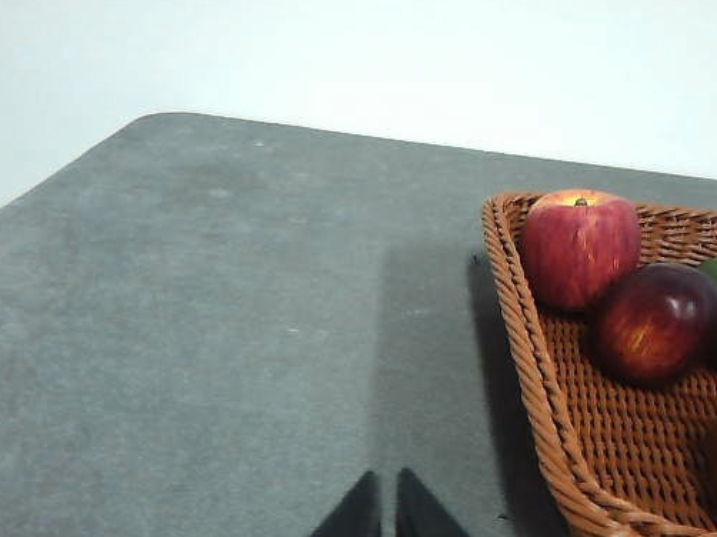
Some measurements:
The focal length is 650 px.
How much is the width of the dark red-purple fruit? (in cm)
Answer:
6.7 centimeters
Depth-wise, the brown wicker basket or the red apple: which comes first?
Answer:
The brown wicker basket
